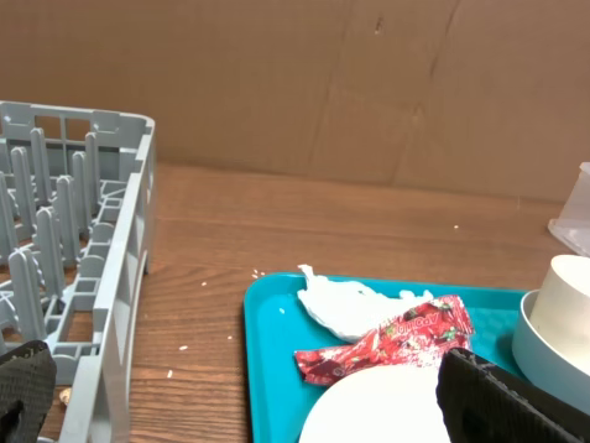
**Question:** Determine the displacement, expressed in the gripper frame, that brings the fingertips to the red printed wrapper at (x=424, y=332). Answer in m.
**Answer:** Right: 0.136m; down: 0.140m; forward: 0.169m.

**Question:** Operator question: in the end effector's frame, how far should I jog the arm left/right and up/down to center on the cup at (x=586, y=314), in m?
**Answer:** Right: 0.244m; down: 0.114m.

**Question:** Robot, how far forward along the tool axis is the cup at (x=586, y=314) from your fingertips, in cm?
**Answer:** 15.7cm.

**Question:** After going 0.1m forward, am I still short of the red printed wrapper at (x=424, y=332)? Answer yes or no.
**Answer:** Yes.

